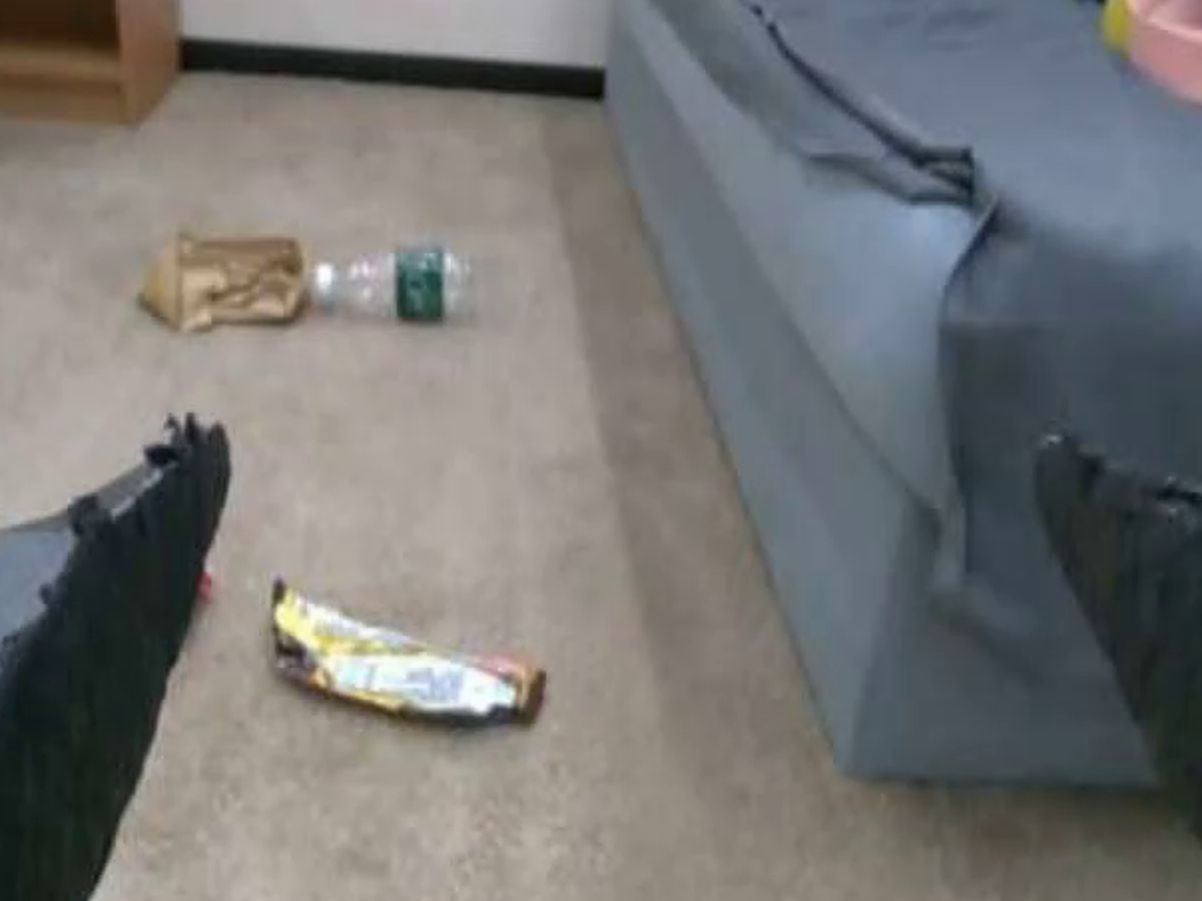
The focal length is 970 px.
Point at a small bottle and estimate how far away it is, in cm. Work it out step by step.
Position in the image: (417, 284)
Edges: (311, 284), (469, 284)
Apparent span = 469 - 311 = 158 px
True span ~ 18.1 cm
Distance = focal length * true span / apparent span = 970 * 18.1 / 158 = 111.1 cm
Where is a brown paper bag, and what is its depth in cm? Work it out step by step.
Position in the image: (204, 284)
Edges: (144, 283), (303, 283)
Apparent span = 303 - 144 = 159 px
True span ~ 17.5 cm
Distance = focal length * true span / apparent span = 970 * 17.5 / 159 = 106.8 cm
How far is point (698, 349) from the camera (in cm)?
106.5
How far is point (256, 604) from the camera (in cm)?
73.6
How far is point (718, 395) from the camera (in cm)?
97.8
